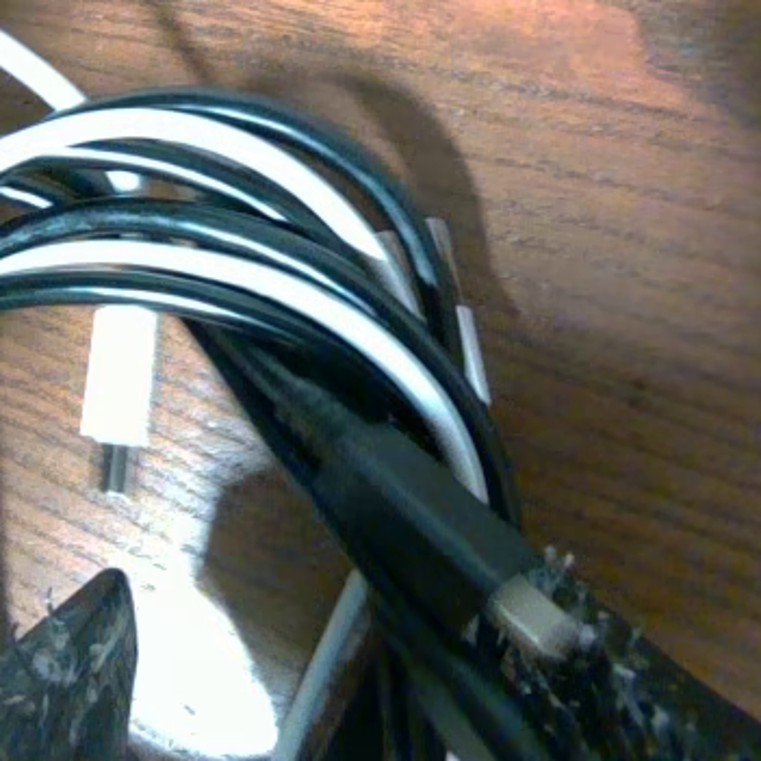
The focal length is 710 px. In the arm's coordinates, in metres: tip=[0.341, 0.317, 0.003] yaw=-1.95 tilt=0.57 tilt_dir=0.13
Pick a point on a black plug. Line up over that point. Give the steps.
Black plug: pixel (454, 532)
Going straight down, the gripper lands at: (319, 630)
Gap right in the image ~ 0.022 m
Gap up in the image ~ 0.018 m
Image right, in the arm's axes = (cos(yaw), sin(yaw)) = (cos(-1.95), sin(-1.95)) = (-0.370, -0.929)
Image up, in the arm's axes = (-sin(yaw), cos(yaw)) = (0.929, -0.370)
Move = gap right * image right + gap up * image up = 0.022 * (-0.370, -0.929) + 0.018 * (0.929, -0.370) = (0.009, -0.027) m
Target = tip + move = (0.341, 0.317) + (0.009, -0.027) = (0.350, 0.290) m
Distance to move = sqrt(0.009**2 + (-0.027)**2) = 0.028 m
Lined up before moving (within 0.02 m)? 0.028 >= 0.02, so no
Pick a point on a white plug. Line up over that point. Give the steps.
White plug: pixel (115, 408)
Going straight down, the gripper lands at: (319, 630)
Gap right in the image ~ -0.033 m
Gap up in the image ~ 0.032 m
Image right, in the arm's axes = (cos(yaw), sin(yaw)) = (cos(-1.95), sin(-1.95)) = (-0.370, -0.929)
Image up, in the arm's axes = (-sin(yaw), cos(yaw)) = (0.929, -0.370)
Move = gap right * image right + gap up * image up = -0.033 * (-0.370, -0.929) + 0.032 * (0.929, -0.370) = (0.042, 0.019) m
Target = tip + move = (0.341, 0.317) + (0.042, 0.019) = (0.383, 0.336) m
Distance to move = sqrt(0.042**2 + 0.019**2) = 0.046 m
Lined up before moving (within 0.02 m)? 0.046 >= 0.02, so no
